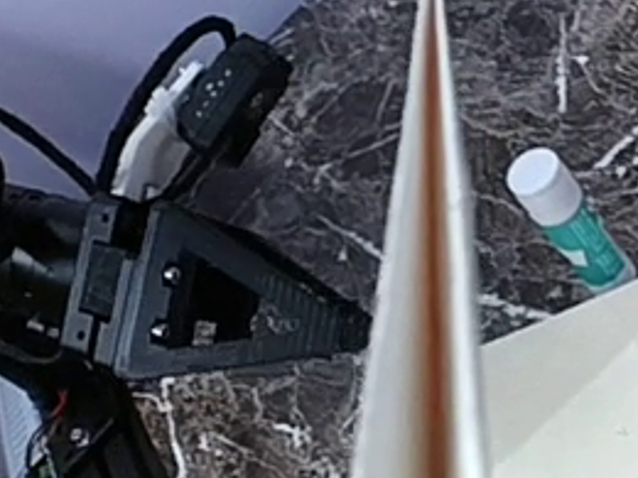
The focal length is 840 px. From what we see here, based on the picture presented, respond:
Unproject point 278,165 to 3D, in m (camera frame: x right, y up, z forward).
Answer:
(-0.030, 0.054, 0.625)

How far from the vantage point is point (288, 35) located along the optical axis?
29.08 inches

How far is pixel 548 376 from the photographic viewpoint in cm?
37.2

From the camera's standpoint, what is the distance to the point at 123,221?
0.310m

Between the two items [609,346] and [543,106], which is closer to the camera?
[609,346]

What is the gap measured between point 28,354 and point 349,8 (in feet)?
1.265

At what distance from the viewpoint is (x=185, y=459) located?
499 millimetres

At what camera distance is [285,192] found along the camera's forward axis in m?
0.597

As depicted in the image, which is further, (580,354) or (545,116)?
(545,116)

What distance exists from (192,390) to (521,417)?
0.239 m

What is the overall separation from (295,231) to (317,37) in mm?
221

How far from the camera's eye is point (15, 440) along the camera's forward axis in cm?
62.8

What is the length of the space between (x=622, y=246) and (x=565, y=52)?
0.159 m

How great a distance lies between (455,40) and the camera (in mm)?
576

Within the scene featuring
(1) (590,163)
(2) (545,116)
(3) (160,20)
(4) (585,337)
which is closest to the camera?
(4) (585,337)

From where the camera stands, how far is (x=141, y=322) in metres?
0.295

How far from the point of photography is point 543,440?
0.355 m

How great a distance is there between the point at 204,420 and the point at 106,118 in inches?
14.77

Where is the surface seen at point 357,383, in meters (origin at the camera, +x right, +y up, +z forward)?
(0.020, -0.078, 0.448)

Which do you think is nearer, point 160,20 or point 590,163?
point 590,163

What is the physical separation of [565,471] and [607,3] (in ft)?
0.996

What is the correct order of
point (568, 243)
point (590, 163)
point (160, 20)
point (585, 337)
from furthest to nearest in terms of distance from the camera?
point (160, 20) > point (590, 163) > point (585, 337) > point (568, 243)

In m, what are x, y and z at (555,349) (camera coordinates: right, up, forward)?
(0.109, -0.052, 0.378)
